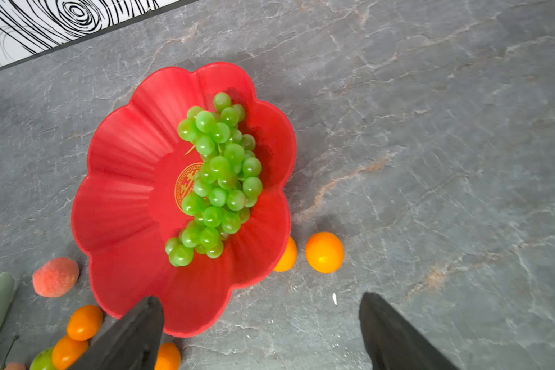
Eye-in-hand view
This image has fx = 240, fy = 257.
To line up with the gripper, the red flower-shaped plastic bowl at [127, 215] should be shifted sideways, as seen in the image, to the right.
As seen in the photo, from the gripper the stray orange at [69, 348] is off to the left.
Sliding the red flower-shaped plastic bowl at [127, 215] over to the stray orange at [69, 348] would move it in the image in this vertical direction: down.
